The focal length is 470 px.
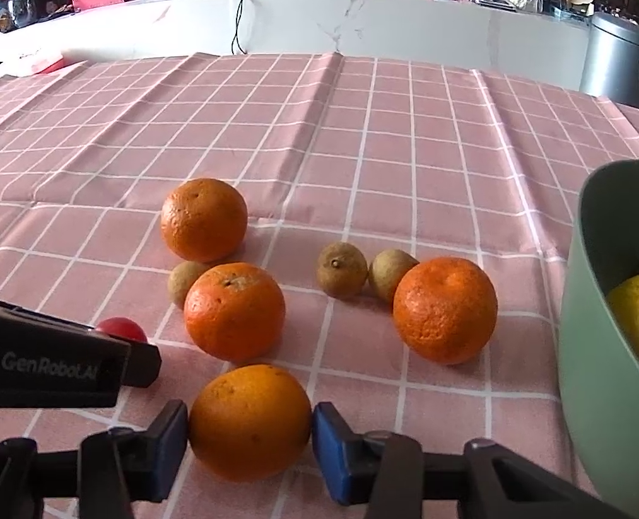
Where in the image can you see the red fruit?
(122, 328)

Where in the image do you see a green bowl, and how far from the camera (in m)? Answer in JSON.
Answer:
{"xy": [593, 317], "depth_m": 0.125}

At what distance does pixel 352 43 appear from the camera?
1.539 metres

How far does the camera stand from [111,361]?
10.1 centimetres

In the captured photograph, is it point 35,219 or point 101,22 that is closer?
point 35,219

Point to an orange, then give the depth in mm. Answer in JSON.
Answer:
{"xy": [251, 421], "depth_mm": 129}

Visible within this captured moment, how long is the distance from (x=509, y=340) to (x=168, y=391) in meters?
0.156

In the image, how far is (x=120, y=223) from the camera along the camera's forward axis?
10.81 inches

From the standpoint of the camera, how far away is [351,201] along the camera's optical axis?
28.8cm

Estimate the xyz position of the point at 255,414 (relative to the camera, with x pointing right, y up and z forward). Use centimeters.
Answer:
(-1.8, -4.5, 13.0)

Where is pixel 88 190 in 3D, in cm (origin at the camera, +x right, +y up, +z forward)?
(-16.2, 5.2, 30.6)

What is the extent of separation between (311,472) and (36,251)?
0.216 m

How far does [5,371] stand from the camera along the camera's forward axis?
7.3cm

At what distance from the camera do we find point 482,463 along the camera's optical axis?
0.079 meters

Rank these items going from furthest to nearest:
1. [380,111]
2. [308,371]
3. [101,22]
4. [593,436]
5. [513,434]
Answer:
[101,22]
[380,111]
[308,371]
[513,434]
[593,436]

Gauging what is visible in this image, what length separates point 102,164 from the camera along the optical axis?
0.337m

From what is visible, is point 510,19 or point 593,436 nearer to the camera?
point 593,436

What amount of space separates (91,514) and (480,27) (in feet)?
5.623

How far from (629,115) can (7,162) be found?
0.660m

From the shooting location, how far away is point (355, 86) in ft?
1.458
